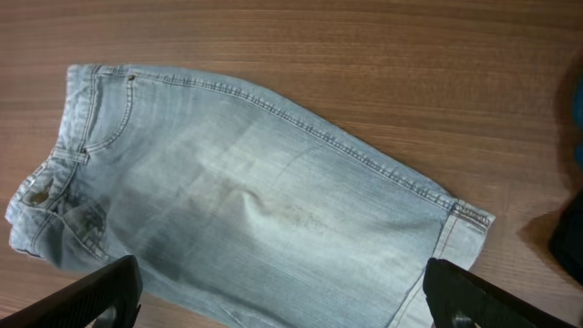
Input: Please estimate how far the denim shorts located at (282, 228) lies ahead of the gripper tips along its pointing axis. (Unit: cm)
Output: 20.0
Input: Measure the sideways offset of the denim shorts from the jaws. (Unit: cm) Count left as positive.
Output: 0.8
